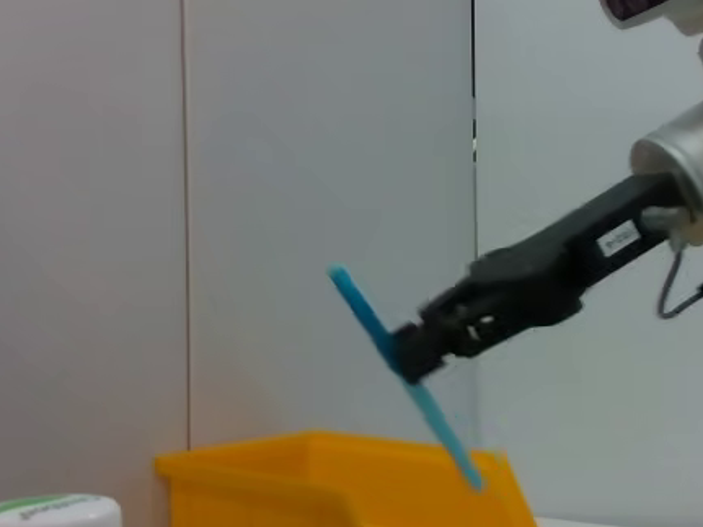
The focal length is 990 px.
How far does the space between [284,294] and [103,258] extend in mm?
175

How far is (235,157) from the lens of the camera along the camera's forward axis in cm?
72.0

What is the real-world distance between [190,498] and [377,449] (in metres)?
0.13

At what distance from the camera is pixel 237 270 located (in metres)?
0.72

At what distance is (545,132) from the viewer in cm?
97.6

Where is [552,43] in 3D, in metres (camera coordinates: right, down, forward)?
(0.196, -0.215, 0.973)

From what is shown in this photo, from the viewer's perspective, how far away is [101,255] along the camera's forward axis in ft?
2.03

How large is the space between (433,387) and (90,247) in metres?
0.42

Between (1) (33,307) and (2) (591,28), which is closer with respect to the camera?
(1) (33,307)

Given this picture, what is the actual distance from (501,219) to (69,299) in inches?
20.33

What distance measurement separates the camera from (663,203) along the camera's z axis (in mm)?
473

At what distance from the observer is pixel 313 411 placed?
0.79m

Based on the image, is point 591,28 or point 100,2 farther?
point 591,28

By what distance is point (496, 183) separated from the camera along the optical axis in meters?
1.00

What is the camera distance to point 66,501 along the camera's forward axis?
0.760ft

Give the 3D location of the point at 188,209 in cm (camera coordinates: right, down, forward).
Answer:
(-11.0, -3.6, 67.9)

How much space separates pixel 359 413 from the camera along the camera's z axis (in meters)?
0.84

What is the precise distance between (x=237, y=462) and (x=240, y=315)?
106 mm

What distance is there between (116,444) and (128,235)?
0.13 metres

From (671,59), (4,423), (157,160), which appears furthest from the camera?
(671,59)

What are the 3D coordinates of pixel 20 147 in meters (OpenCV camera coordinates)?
(-0.186, -0.065, 0.573)

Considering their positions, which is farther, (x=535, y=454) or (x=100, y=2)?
(x=535, y=454)

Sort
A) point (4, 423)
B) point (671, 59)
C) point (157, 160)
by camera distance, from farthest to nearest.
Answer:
point (671, 59)
point (157, 160)
point (4, 423)
